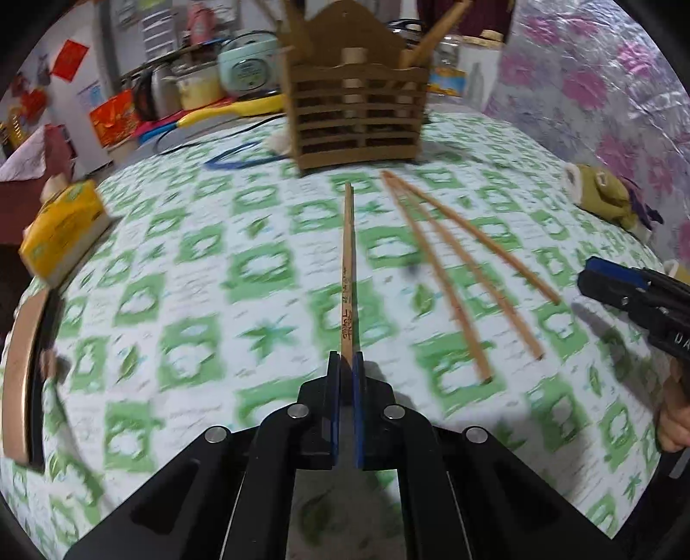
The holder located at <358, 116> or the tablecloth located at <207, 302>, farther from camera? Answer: the holder
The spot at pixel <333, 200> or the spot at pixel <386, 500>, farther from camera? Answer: the spot at pixel <333, 200>
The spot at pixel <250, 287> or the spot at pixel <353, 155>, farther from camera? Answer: the spot at pixel <353, 155>
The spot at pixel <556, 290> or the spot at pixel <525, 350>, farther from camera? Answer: the spot at pixel <556, 290>
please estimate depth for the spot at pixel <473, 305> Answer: 15.3 cm
